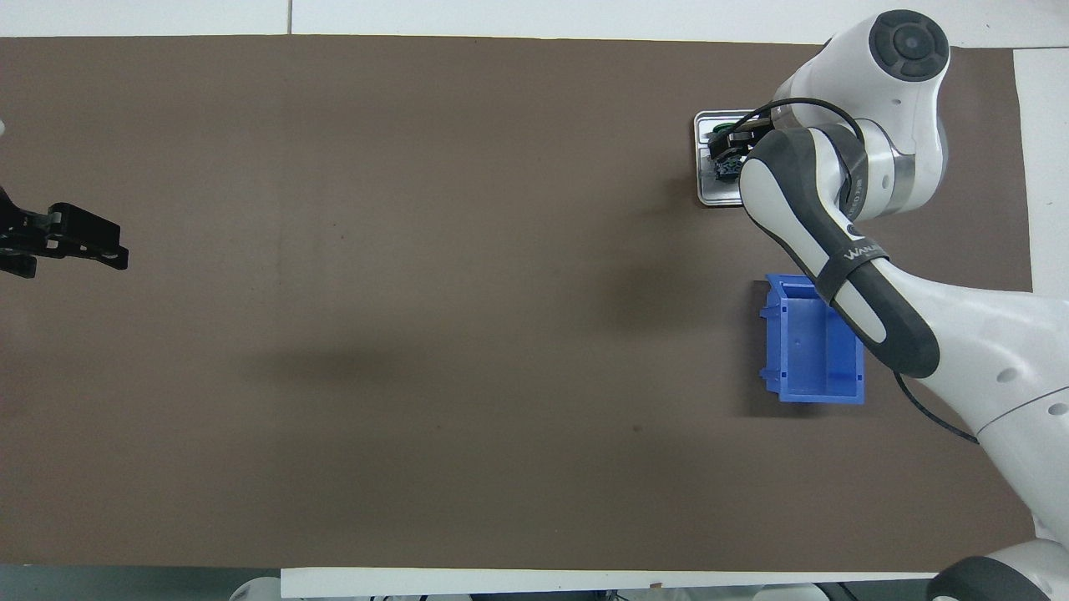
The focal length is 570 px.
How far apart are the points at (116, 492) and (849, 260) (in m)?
0.972
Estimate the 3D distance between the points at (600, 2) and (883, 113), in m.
0.531
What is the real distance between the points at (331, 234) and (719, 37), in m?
0.668
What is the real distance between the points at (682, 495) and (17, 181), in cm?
110.2
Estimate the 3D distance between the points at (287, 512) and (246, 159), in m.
0.526
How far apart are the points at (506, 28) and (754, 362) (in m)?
0.633
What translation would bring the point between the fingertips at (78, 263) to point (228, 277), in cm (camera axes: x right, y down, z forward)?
-0.7, 0.2, 28.7
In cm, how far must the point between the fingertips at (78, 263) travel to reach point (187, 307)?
29.7
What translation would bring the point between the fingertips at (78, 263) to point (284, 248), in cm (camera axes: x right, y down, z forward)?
7.4, -4.1, 29.2
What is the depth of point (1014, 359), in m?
0.389
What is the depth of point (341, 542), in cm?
81.8
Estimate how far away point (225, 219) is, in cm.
85.5
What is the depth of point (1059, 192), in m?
0.873
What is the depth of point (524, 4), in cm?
89.1
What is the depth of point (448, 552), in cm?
82.0
